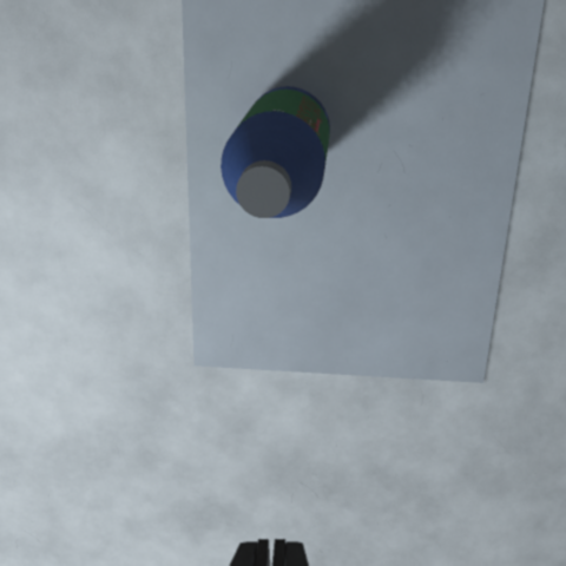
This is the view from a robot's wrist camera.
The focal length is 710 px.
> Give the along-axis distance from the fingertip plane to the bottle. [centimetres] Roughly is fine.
32 cm from the fingertips.
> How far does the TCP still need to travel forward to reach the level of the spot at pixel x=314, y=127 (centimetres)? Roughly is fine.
37 cm ahead.
